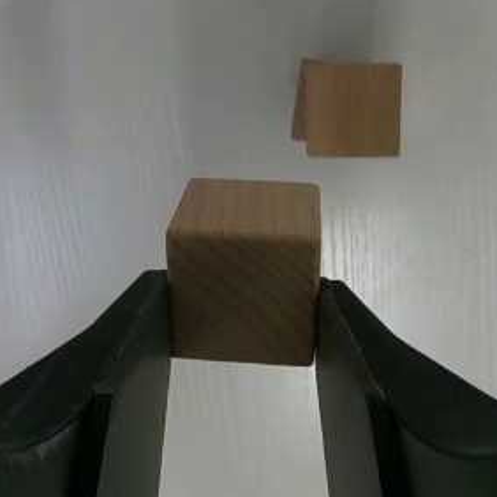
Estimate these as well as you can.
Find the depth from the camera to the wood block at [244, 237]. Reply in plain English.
Looks like 13.3 cm.
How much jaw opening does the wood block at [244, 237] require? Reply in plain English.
2.9 cm
